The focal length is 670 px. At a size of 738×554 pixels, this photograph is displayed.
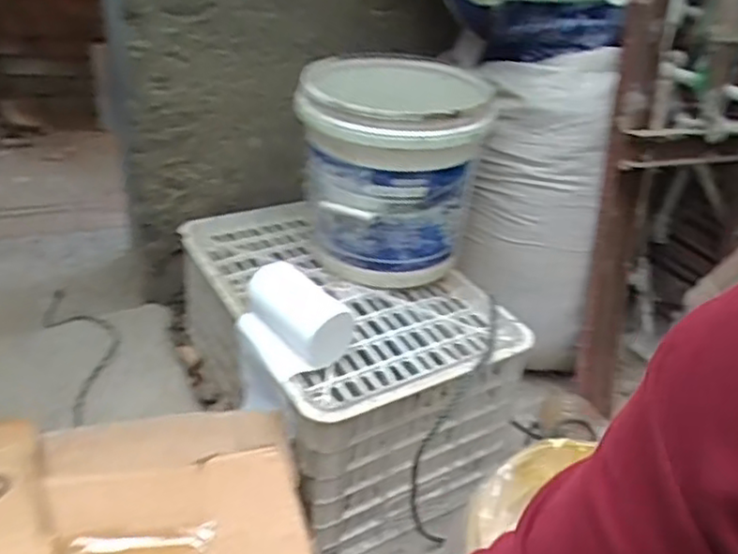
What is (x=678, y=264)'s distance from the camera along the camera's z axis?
1394 millimetres

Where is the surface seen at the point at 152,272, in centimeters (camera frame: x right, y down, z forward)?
(-38.2, -0.9, 118.8)

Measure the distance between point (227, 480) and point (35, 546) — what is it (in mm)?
195

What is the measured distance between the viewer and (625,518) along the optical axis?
206 millimetres

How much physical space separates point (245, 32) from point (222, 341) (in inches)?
19.52

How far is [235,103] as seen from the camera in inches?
43.81

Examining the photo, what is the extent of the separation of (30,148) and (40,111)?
15.12 inches

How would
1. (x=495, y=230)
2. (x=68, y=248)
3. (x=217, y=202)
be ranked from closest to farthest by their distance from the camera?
1. (x=495, y=230)
2. (x=217, y=202)
3. (x=68, y=248)

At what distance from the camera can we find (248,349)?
86.2cm

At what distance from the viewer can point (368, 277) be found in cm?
95.0

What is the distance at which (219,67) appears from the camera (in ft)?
3.58

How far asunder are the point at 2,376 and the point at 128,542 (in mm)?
530

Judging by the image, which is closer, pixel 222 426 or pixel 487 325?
pixel 222 426

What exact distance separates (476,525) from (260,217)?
2.116ft

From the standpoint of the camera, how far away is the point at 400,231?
0.90 meters

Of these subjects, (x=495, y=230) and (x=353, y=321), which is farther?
(x=495, y=230)

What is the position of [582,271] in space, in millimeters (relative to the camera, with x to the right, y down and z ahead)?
(345, -9, 1080)

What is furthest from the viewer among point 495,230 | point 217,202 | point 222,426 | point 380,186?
point 217,202

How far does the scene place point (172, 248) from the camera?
3.846ft

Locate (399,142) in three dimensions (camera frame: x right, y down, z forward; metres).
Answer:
(0.037, -0.165, 0.814)

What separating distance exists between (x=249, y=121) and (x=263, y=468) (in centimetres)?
62.5

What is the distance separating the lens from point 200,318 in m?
1.09

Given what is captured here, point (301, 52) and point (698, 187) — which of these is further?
point (698, 187)
